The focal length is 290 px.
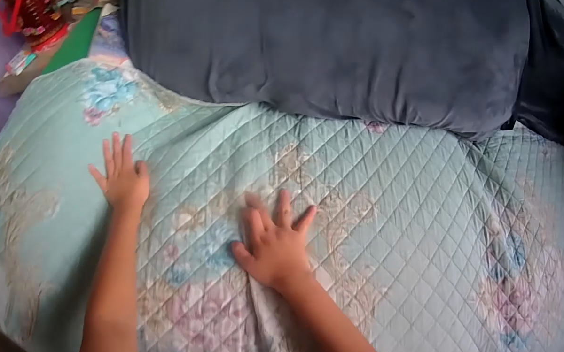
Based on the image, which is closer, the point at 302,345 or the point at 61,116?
the point at 302,345

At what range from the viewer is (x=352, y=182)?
474mm

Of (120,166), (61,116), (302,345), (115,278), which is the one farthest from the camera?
(120,166)

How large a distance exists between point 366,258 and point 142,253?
344 millimetres

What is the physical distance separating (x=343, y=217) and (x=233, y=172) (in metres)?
0.19

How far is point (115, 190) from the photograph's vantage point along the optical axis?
44.4cm

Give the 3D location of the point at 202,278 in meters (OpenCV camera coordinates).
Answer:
(-0.111, 0.147, 0.384)

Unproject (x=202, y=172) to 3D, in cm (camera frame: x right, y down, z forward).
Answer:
(-13.3, -0.7, 47.4)

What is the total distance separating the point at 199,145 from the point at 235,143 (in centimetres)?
6.2

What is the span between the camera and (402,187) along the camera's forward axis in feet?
1.56

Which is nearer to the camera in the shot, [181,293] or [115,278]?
[115,278]

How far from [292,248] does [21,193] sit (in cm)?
42.8

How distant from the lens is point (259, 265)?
37.7cm

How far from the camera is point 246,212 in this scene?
0.42 meters

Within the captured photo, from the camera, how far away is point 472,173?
524 millimetres

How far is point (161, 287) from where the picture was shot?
1.225ft

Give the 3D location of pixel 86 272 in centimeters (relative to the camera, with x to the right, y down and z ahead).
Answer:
(-32.3, 16.2, 38.4)

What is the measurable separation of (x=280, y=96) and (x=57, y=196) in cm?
40.9

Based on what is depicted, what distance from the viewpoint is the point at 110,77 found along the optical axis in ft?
1.48

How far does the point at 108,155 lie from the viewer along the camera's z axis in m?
0.46

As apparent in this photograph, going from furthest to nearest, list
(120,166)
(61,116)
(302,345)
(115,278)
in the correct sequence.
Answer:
1. (120,166)
2. (61,116)
3. (302,345)
4. (115,278)

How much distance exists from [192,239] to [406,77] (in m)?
0.44
